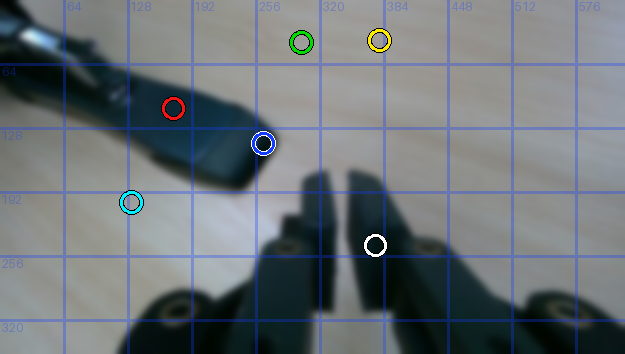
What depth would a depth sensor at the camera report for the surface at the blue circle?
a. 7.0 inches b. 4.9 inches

a.

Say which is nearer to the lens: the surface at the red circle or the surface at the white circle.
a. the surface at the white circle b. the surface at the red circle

a.

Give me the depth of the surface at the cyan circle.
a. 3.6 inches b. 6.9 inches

b.

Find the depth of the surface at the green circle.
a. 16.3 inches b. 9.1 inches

b.

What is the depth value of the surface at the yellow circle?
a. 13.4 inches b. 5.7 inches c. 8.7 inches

c.

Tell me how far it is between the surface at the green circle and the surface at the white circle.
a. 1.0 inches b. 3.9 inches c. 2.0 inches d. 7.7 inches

d.

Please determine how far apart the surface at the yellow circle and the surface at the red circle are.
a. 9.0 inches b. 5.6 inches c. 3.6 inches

b.

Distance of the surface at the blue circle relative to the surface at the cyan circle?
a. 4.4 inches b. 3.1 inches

b.

